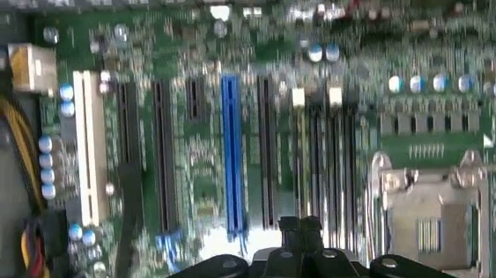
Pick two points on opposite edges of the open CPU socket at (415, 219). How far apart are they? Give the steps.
Real span ≈ 7.6 cm
Edge pixels: (366, 219), (489, 219)
Span in pixels = 489 - 366 = 123 px
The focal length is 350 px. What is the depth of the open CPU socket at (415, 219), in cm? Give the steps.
Distance = focal length × real span / span in pixels = 350 × 7.6 / 123 = 21.6 cm
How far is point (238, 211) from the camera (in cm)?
20.3
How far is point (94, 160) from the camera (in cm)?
19.6
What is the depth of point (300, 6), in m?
0.206
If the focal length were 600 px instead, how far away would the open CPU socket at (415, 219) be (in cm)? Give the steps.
Distance = focal length × real span / span in pixels = 600 × 7.6 / 123 = 37.1 cm
